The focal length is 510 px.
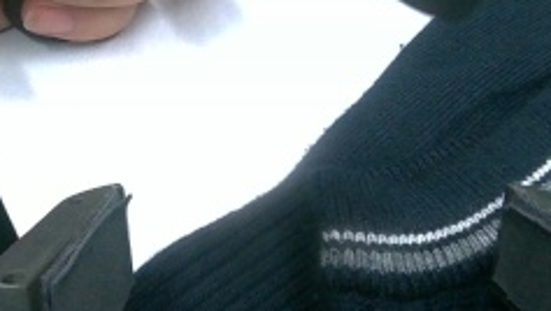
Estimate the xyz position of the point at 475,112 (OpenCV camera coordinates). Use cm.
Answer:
(5.4, -1.2, 13.9)

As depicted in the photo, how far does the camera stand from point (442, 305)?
3.23 inches

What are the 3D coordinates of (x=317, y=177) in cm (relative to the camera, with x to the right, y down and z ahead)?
(0.8, 0.4, 9.8)

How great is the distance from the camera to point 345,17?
0.176 meters

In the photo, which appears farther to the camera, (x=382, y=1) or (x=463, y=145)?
(x=382, y=1)

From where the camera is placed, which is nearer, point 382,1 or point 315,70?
point 315,70

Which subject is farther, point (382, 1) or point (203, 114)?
point (382, 1)

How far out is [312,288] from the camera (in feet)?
0.280

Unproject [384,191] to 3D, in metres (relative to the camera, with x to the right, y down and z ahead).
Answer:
(0.021, 0.007, 0.095)

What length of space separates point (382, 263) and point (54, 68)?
118mm

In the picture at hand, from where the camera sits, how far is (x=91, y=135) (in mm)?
141

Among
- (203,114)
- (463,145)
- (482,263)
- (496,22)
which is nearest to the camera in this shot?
(482,263)

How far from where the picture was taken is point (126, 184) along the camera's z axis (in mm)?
133

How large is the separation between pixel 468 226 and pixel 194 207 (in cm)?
6.7

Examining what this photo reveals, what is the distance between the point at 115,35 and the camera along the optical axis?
166mm

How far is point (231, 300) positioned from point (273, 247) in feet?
0.046

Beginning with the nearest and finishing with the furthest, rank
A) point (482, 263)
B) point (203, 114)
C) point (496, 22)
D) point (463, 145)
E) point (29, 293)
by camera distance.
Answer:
point (29, 293)
point (482, 263)
point (463, 145)
point (203, 114)
point (496, 22)

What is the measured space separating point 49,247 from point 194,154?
0.218 ft

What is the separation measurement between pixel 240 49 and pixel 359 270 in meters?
0.097

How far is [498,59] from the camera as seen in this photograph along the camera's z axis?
0.155 metres

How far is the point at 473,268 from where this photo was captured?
0.278 ft

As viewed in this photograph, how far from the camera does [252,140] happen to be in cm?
14.1

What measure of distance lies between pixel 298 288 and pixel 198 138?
0.067 metres
